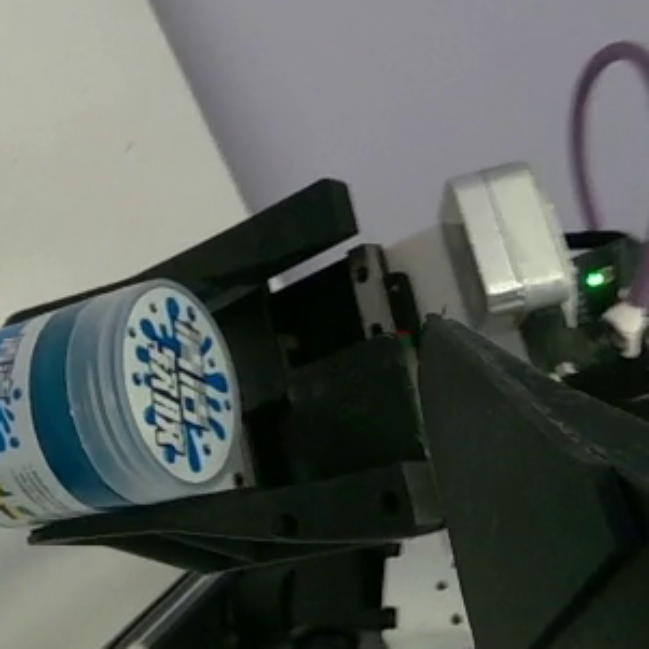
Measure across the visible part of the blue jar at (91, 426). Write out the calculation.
True size ≈ 5.8 cm
Endpoints: (66, 308), (108, 506)
Size in the image = √((108 − 66)² + (506 − 308)²) = 202 px
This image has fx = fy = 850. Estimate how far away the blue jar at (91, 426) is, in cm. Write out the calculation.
Depth = focal length × true size / size in the image = 850 × 5.8 / 202 = 24.4 cm
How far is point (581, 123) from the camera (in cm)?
69.4
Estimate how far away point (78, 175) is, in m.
0.715
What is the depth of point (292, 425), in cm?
29.0
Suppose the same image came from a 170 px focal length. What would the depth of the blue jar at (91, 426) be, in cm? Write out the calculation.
Depth = focal length × true size / size in the image = 170 × 5.8 / 202 = 4.9 cm
